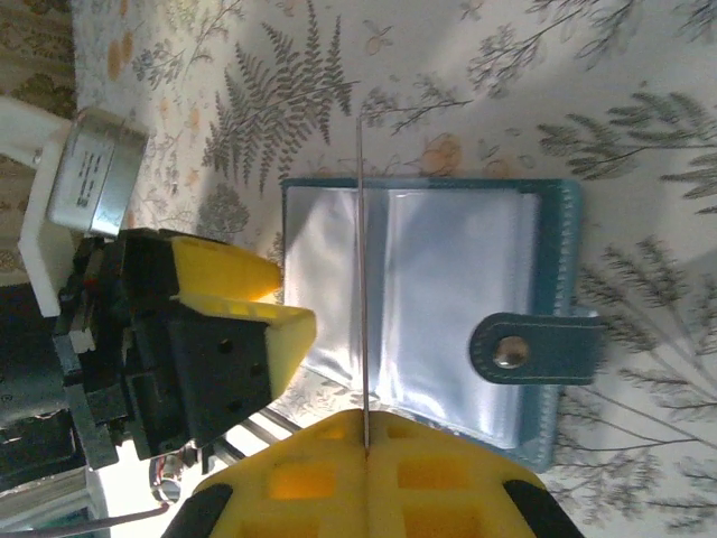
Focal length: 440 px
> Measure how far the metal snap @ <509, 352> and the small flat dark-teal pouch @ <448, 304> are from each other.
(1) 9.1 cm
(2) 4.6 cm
(2)
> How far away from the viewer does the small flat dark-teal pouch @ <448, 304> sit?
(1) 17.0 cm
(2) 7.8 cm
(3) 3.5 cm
(1)
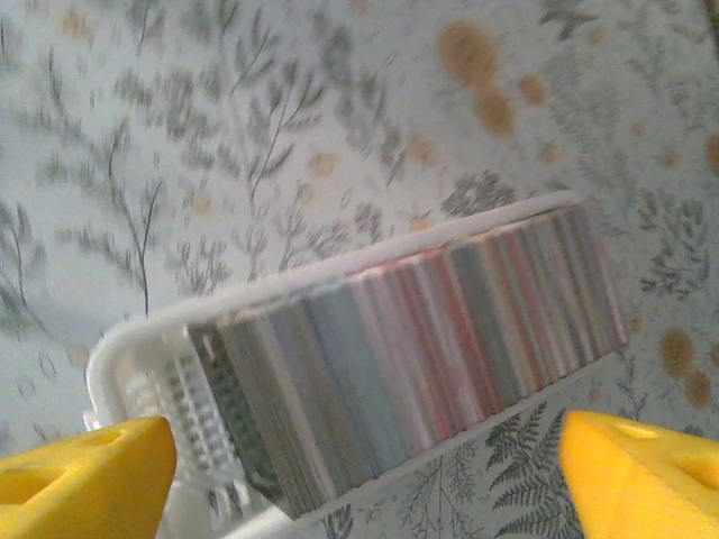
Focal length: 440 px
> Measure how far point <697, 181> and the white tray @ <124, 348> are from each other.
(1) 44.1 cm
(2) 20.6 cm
(1)
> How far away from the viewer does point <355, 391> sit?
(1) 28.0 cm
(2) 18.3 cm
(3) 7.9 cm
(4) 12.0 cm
(2)
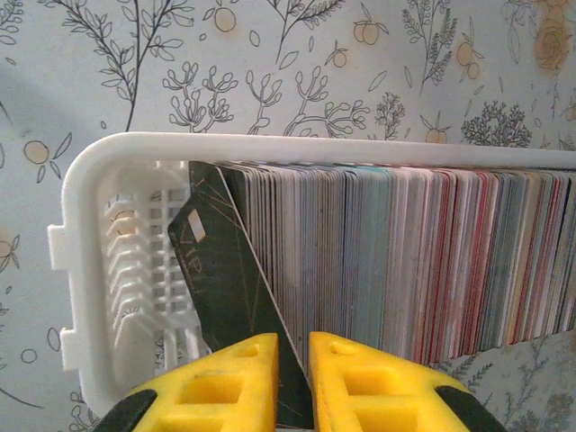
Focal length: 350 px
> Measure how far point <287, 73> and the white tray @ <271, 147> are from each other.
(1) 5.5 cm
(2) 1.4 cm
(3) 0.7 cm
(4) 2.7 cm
(1)
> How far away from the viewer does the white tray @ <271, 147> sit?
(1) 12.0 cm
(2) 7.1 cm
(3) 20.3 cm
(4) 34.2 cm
(1)
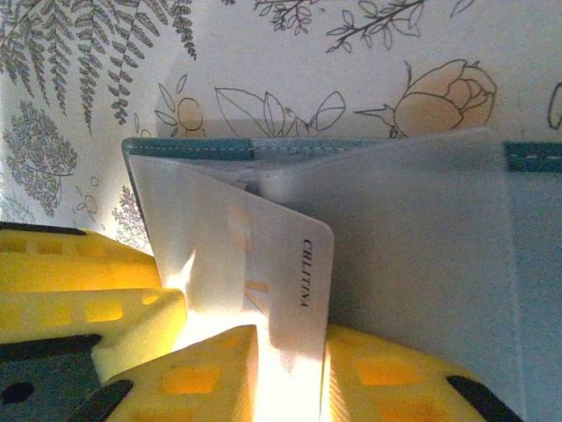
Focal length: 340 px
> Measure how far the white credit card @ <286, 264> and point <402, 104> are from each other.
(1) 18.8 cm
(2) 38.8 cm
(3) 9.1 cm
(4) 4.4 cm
(4)
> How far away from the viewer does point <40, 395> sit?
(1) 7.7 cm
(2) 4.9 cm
(1)
